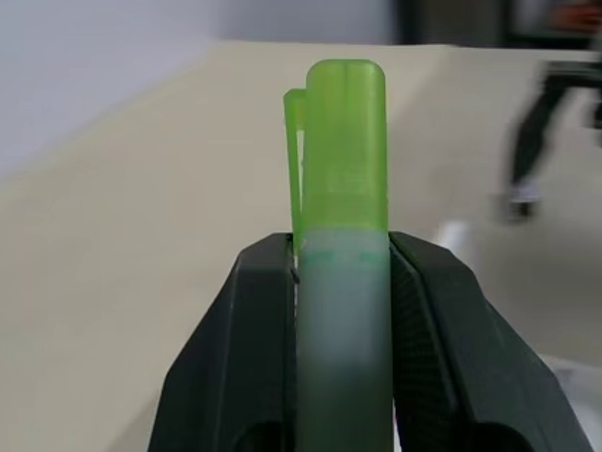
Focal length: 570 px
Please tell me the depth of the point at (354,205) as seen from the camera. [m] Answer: Approx. 0.091 metres.
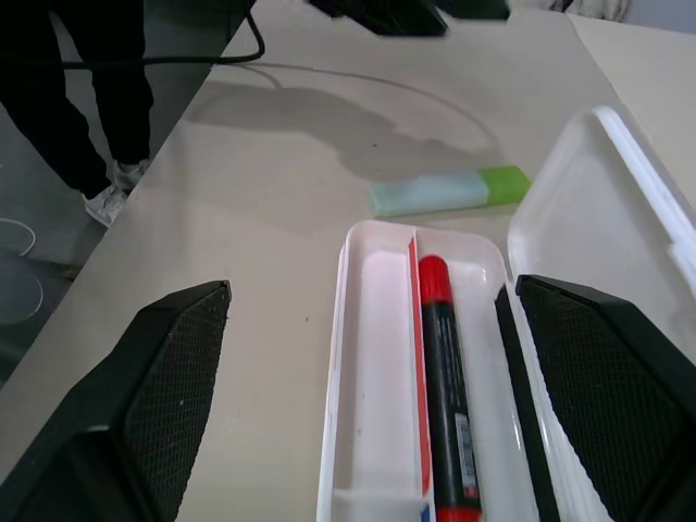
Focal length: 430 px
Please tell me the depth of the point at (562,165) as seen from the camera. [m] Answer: Approx. 0.210 metres.
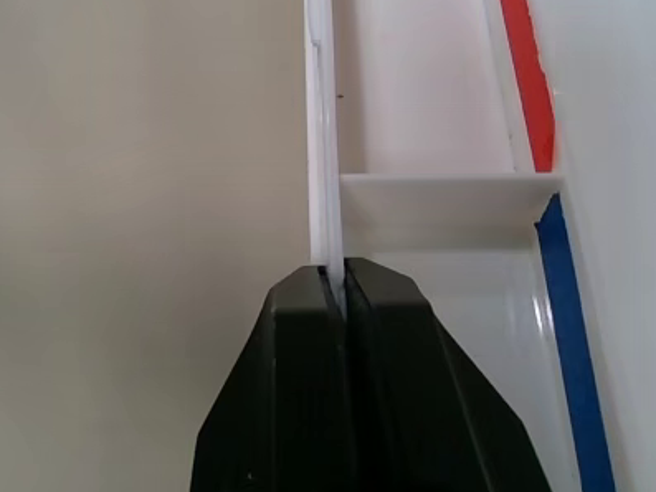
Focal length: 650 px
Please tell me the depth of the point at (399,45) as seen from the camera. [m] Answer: Approx. 0.136 metres.
